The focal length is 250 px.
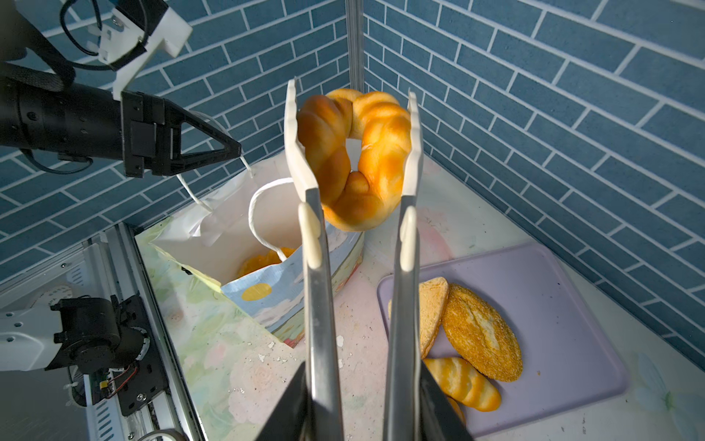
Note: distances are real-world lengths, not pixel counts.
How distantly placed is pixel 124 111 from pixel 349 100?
0.195 meters

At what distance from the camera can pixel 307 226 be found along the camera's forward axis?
8.8 centimetres

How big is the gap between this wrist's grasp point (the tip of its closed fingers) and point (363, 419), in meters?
0.391

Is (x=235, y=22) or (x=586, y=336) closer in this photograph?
(x=586, y=336)

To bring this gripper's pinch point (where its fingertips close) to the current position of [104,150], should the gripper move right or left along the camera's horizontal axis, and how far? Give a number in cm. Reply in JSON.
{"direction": "left", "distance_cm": 22.0}

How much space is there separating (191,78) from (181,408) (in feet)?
1.925

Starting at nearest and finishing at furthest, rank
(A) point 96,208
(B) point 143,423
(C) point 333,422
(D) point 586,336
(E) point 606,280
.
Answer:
(C) point 333,422 → (B) point 143,423 → (D) point 586,336 → (E) point 606,280 → (A) point 96,208

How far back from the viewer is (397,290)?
0.276 ft

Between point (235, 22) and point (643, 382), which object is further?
point (235, 22)

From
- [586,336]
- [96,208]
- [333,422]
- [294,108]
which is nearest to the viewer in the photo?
[333,422]

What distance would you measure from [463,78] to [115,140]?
55.3cm

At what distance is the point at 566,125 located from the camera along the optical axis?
1.334 ft

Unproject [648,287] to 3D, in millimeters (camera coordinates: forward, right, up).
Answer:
(434, 508, -92)

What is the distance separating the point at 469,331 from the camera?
409 mm

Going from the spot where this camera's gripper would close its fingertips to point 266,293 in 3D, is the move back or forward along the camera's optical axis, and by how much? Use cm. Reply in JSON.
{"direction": "forward", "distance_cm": 17.7}

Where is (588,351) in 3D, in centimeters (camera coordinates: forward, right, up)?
(44.4, 41.3, -20.1)

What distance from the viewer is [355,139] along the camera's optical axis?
164 mm

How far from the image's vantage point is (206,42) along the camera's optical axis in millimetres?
494

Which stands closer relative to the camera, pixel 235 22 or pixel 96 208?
pixel 235 22

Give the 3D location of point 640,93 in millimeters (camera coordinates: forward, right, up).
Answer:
(325, 368, 169)

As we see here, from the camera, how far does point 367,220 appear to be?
14.4 centimetres

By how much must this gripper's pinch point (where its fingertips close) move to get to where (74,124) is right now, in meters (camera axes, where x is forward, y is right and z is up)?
(0.103, -0.225, 0.130)

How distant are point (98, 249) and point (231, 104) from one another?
1.435 feet

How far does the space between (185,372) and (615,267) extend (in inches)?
31.98

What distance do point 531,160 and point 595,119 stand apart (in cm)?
11.3

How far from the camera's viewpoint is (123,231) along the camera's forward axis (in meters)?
0.595

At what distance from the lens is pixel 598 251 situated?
469 mm
